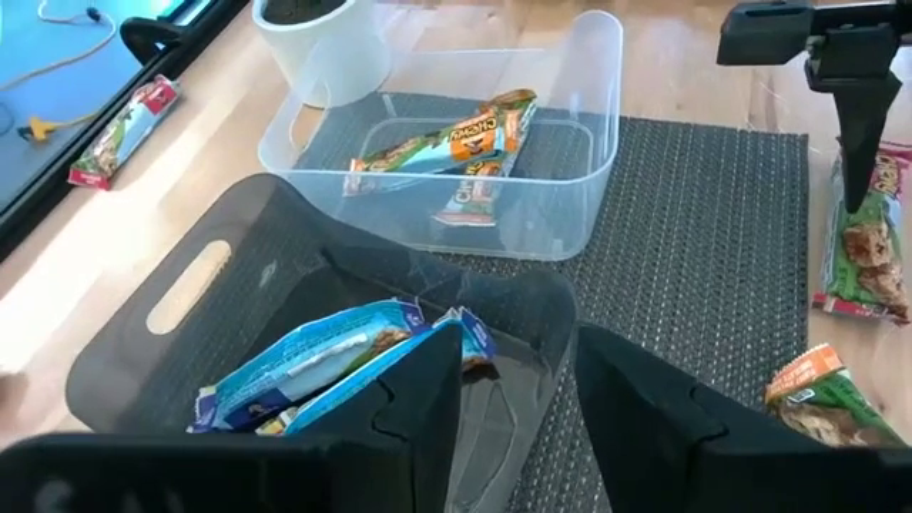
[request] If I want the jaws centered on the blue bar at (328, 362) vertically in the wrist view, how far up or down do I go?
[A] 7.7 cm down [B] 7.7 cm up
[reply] A
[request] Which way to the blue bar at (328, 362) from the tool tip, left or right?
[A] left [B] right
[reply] A
